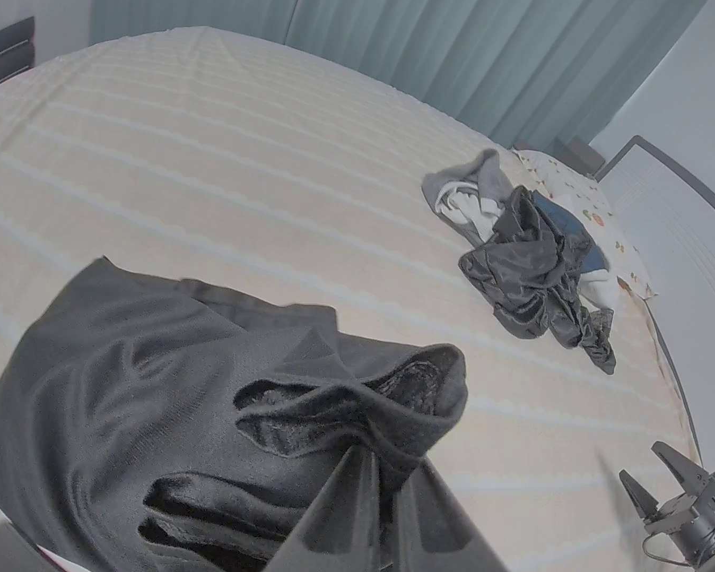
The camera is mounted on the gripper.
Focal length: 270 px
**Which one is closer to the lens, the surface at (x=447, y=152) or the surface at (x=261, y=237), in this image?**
the surface at (x=261, y=237)

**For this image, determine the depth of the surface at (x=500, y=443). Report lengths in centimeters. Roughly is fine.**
22 centimeters

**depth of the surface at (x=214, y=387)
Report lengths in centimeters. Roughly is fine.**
15 centimeters

